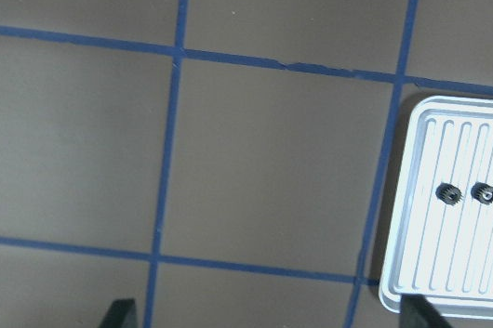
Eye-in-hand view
<question>The small black bearing gear at pixel x=447, y=192: still ahead of the fingertips after they advance 160 millimeters in the direction they face?
[a] No [b] Yes</question>
<answer>b</answer>
<question>how much do we shift the wrist sideways to center the fingers on the small black bearing gear at pixel x=447, y=192
[a] left: 223 millimeters [b] right: 223 millimeters</question>
<answer>b</answer>
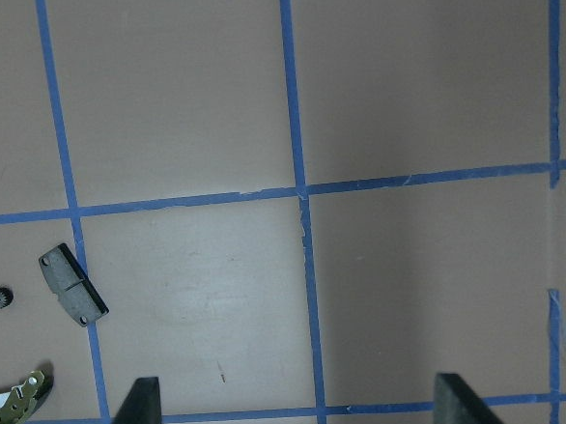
<question>The small black bearing gear at pixel x=0, y=298: still ahead of the fingertips after they advance 200 millimeters in the direction they face?
[a] Yes [b] No</question>
<answer>a</answer>
<question>how much do we shift the wrist sideways to center the fingers on the small black bearing gear at pixel x=0, y=298
[a] left: 294 millimeters [b] right: 294 millimeters</question>
<answer>a</answer>
